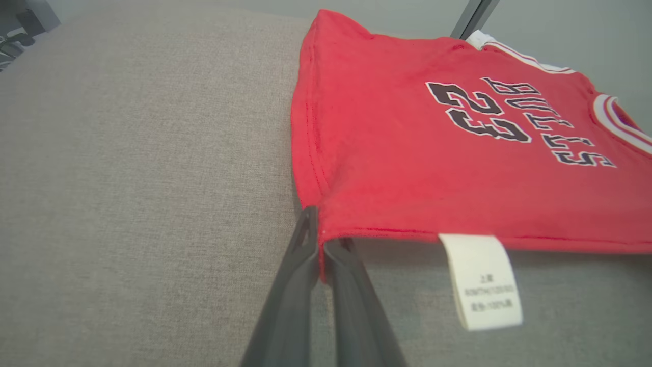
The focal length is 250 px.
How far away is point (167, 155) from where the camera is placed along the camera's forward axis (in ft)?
0.586

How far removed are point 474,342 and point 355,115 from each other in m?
0.180

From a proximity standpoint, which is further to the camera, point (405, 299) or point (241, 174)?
point (241, 174)

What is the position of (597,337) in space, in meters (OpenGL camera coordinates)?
(0.193, -0.100, -0.165)

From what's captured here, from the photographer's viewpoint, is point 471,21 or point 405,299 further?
point 471,21

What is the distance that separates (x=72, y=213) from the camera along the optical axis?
152 mm

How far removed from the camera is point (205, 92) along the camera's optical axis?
21.4cm

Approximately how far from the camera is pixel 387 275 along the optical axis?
6.34 inches

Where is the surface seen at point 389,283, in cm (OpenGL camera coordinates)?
(4.1, -5.6, -15.9)

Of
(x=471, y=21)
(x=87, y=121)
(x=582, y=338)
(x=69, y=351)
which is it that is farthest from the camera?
(x=471, y=21)

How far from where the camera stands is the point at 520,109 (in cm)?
26.0

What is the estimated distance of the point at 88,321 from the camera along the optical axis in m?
0.129

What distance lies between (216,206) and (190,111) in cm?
9.2

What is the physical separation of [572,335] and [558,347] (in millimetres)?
16

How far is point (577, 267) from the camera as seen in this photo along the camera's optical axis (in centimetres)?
18.4

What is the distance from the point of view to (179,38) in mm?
256

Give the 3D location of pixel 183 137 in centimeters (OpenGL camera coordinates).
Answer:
(-10.8, 4.4, -18.7)

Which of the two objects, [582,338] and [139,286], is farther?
[582,338]

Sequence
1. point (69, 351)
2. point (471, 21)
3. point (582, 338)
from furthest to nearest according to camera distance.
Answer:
point (471, 21)
point (582, 338)
point (69, 351)

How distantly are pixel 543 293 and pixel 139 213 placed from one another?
0.916ft

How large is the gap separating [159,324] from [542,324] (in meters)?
0.240

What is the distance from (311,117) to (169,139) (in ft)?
0.356

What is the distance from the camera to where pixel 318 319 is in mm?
139
